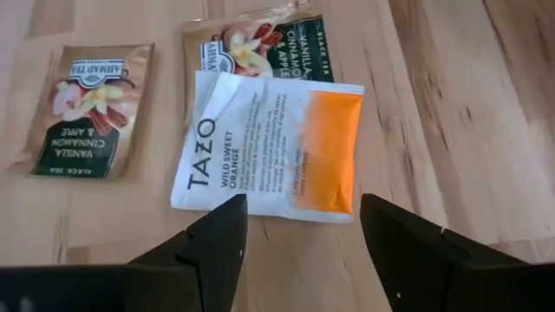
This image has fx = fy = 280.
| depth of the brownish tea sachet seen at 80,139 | 142 mm |
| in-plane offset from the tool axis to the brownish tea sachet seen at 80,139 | 114 mm left; 14 mm up |
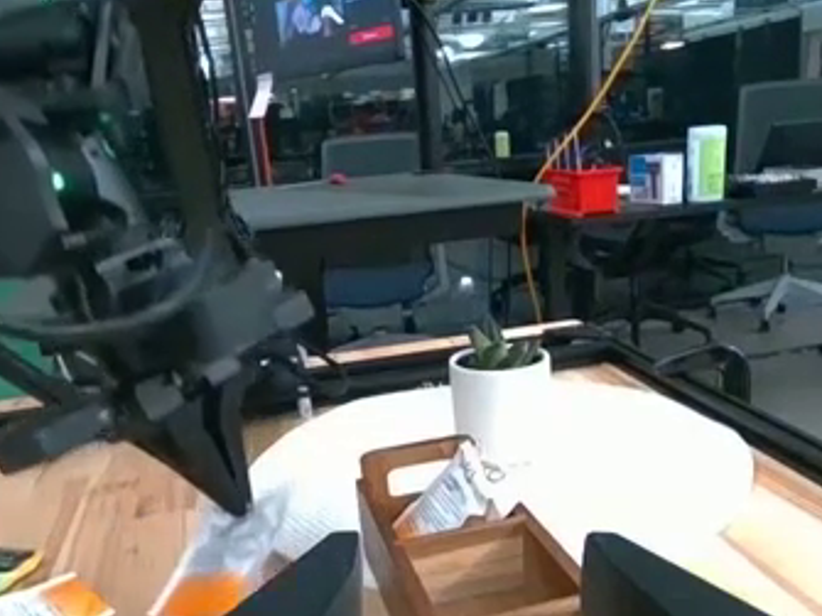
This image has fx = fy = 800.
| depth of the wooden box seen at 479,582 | 407 mm |
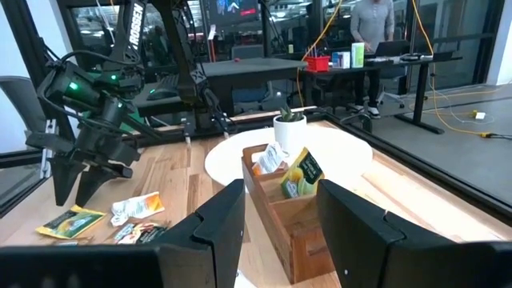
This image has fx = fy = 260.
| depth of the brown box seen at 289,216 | 343 mm |
